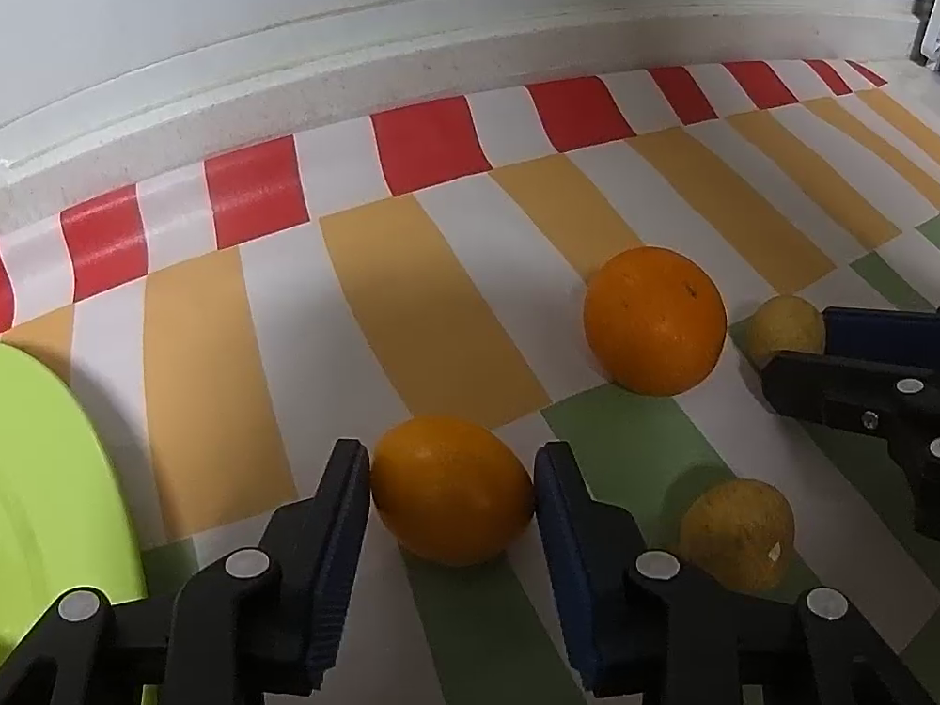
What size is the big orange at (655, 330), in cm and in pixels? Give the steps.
Physical size ≈ 4.0 cm
Endpoints: (655, 246), (655, 396)
Size in the image = 396 - 246 = 150 px
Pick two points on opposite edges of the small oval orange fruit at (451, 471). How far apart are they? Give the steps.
Physical size ≈ 3.2 cm
Endpoints: (451, 416), (451, 567)
Size in the image = 567 - 416 = 151 px
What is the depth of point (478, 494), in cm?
11.1
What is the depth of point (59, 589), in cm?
10.5
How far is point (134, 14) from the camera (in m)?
0.173
